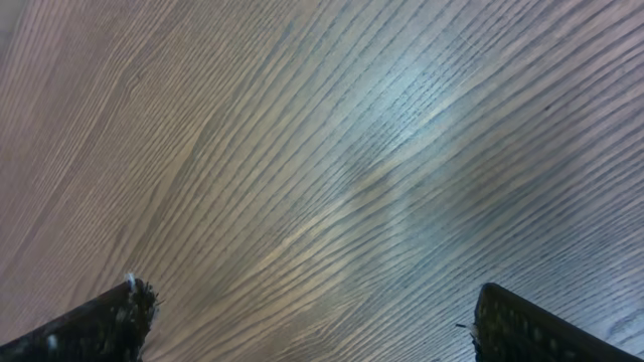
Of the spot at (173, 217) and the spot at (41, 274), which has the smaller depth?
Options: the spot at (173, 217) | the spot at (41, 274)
the spot at (173, 217)
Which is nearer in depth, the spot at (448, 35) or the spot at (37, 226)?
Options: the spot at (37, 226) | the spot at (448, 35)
the spot at (448, 35)
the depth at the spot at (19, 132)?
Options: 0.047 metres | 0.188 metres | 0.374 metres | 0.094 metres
0.374 metres
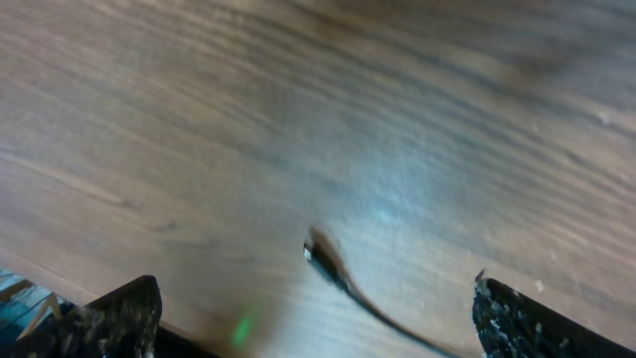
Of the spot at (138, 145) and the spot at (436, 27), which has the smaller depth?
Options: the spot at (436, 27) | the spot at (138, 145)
the spot at (436, 27)
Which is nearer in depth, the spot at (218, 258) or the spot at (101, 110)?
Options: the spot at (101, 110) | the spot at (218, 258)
the spot at (101, 110)
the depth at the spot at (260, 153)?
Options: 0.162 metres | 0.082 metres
0.162 metres
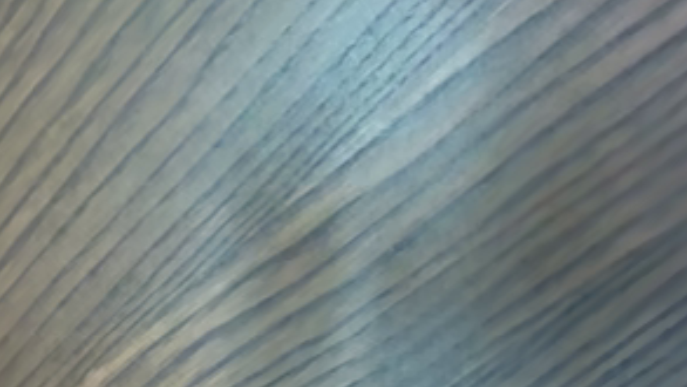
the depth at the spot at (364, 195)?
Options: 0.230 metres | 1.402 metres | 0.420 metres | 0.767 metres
0.230 metres
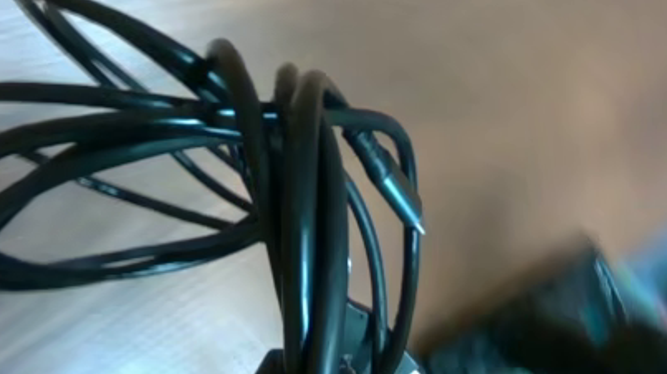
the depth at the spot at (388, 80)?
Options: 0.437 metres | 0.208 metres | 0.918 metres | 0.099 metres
0.437 metres
